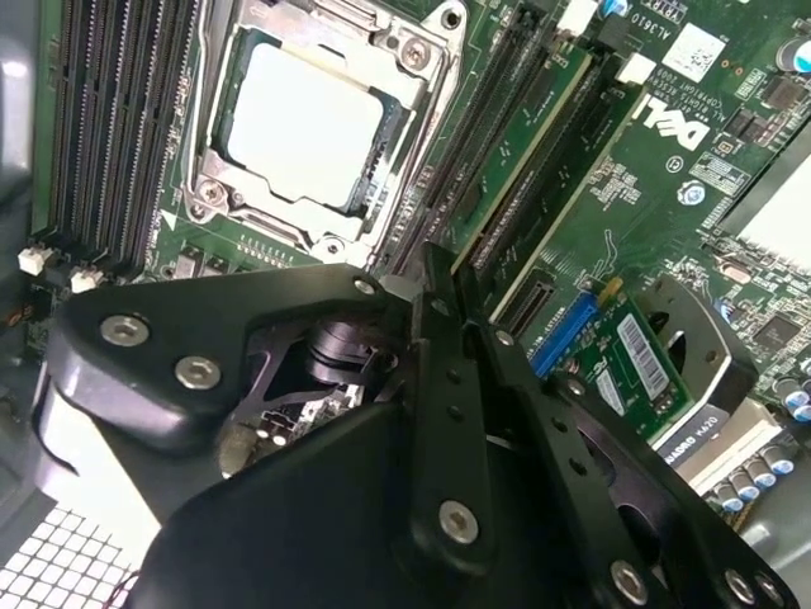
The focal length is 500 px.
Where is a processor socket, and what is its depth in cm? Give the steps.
Location: (333, 94)
Edges: (217, 86), (430, 140)
Size in pixels = sqrt((430 - 217)^2 + (140 - 86)^2) = 220 px
Real size ≈ 6.9 cm
Distance = focal length * real size / size in pixels = 500 * 6.9 / 220 = 15.7 cm
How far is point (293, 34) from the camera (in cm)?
14.6
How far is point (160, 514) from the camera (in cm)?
6.3
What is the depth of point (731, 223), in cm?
16.0
